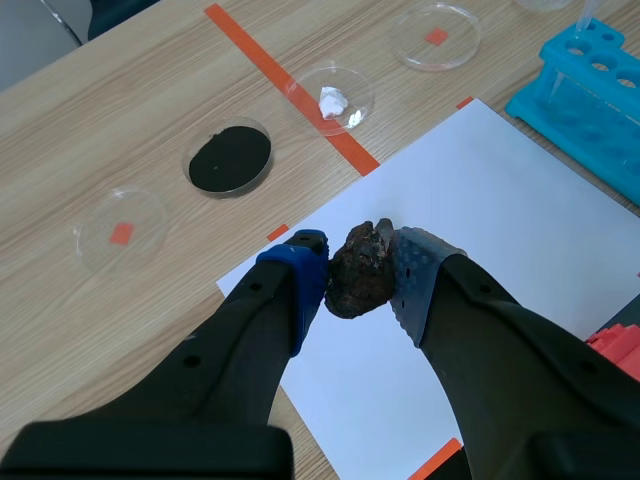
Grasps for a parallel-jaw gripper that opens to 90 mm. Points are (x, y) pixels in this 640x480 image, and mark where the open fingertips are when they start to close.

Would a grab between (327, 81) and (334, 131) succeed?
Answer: Yes

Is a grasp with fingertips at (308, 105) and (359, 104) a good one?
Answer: Yes

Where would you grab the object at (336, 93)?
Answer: [[310, 107], [357, 104]]

